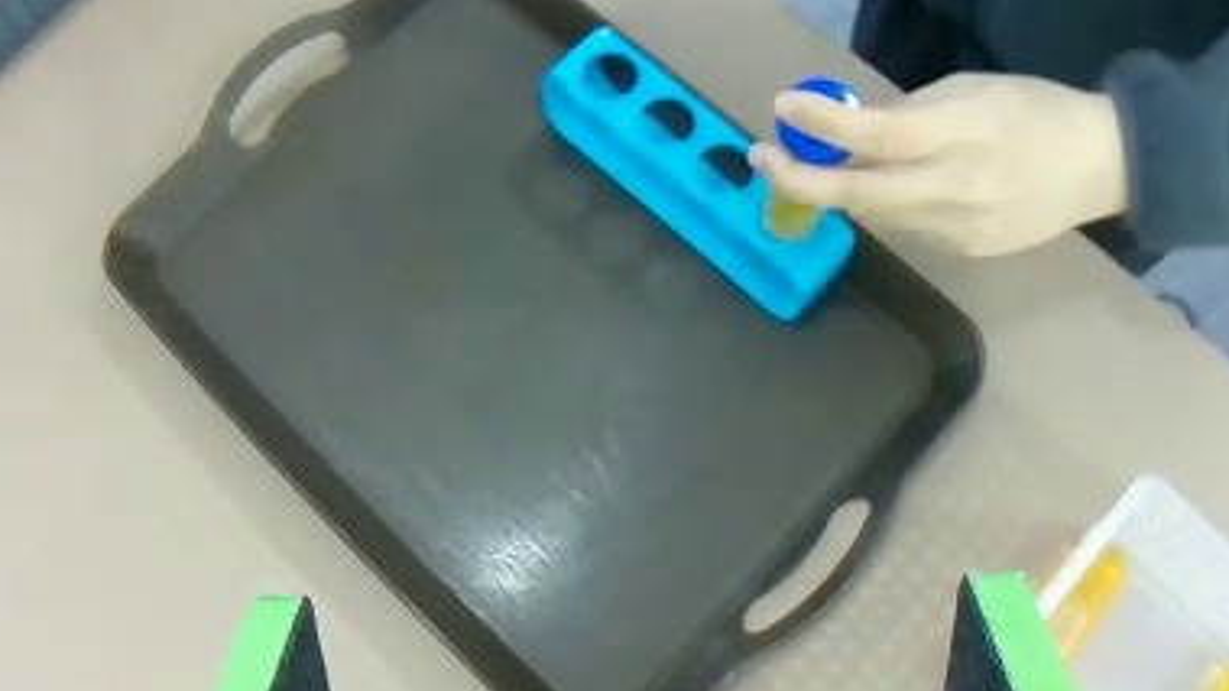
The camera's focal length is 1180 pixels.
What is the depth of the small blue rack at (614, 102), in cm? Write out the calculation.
Physical size: about 17.2 cm
Edge pixels: (563, 58), (827, 283)
Size in pixels = sqrt((827 - 563)^2 + (283 - 58)^2) = 347 px
Depth = focal length * physical size / size in pixels = 1180 * 17.2 / 347 = 58.5 cm
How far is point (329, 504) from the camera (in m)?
0.552
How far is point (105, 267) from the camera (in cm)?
58.3
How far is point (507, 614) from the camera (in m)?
0.549
